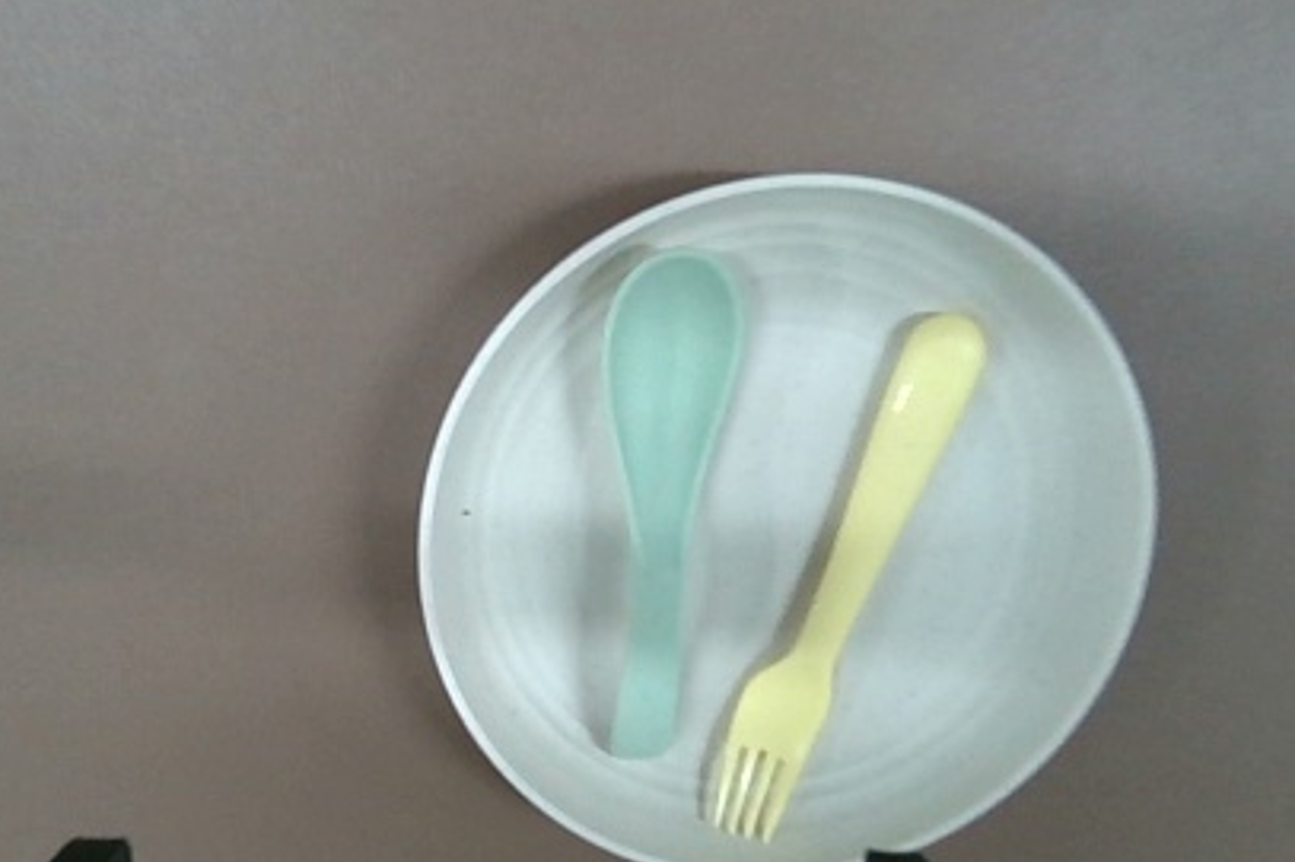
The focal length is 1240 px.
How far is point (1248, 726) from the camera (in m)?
0.38
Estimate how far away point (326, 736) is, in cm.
35.7
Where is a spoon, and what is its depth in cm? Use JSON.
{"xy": [676, 313], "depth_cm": 31.4}
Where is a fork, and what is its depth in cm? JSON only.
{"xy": [781, 707], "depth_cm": 35.9}
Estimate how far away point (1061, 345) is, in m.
0.33
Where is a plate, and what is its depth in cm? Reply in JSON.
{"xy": [994, 628], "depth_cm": 36.3}
